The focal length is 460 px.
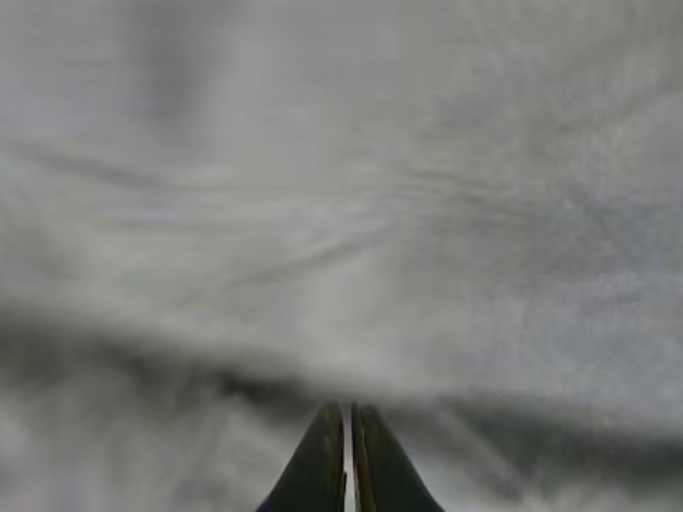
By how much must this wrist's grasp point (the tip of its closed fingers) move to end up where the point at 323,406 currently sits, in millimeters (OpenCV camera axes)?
(-8, 12, 49)

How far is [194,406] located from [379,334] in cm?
6.6

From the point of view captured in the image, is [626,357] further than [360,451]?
Yes

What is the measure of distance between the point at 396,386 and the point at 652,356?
0.236 feet

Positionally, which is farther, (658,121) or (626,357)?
(626,357)

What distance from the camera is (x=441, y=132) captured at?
11.0 cm

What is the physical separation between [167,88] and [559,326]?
119 mm

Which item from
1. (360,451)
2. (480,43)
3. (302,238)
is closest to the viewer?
(360,451)

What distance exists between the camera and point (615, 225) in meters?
0.112

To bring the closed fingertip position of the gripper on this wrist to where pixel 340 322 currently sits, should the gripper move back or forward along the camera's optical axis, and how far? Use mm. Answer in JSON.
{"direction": "forward", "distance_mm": 37}

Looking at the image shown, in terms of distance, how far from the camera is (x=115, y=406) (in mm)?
154

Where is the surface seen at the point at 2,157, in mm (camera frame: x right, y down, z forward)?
(-91, -27, 126)

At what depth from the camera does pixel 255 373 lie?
14.2 cm

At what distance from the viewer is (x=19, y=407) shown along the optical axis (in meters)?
0.160

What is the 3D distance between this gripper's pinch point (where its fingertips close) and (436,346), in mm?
44

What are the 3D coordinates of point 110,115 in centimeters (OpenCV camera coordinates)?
(-5.8, -3.6, 11.8)

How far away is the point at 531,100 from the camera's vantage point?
10.5cm

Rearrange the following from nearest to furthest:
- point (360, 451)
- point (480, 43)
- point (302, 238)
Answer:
point (360, 451) < point (480, 43) < point (302, 238)

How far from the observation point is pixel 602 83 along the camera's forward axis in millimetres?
101

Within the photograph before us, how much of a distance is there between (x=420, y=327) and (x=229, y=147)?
7.1 cm

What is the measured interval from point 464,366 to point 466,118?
0.069m

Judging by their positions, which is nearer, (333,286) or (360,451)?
(360,451)

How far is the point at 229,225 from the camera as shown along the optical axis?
0.125m

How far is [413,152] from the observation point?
0.112 m

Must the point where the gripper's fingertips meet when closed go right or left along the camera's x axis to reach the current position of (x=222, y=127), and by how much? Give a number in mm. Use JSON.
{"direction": "left", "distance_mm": 33}

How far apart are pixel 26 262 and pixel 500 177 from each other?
0.136 metres

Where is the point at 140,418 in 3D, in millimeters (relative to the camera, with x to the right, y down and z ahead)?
(-67, 54, 155)
